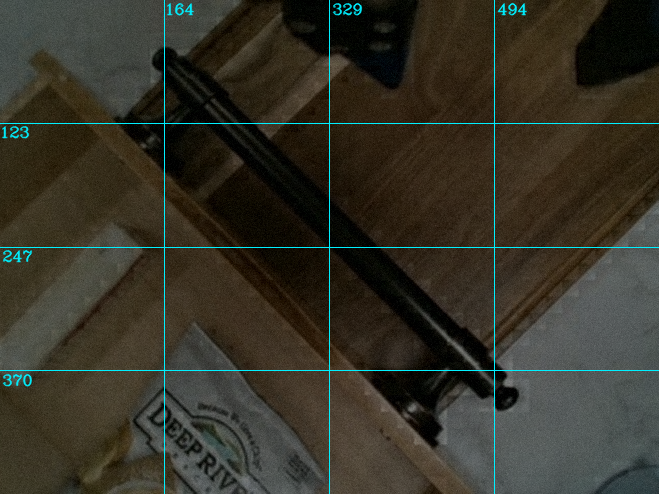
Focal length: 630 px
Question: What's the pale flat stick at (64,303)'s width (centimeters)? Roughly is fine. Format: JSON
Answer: {"answer_cm": 3}

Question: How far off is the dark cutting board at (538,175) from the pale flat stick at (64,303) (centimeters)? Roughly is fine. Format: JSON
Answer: {"answer_cm": 32}

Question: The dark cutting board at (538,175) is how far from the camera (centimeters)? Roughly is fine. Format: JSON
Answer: {"answer_cm": 44}

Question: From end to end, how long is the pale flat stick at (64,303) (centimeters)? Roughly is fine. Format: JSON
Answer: {"answer_cm": 11}

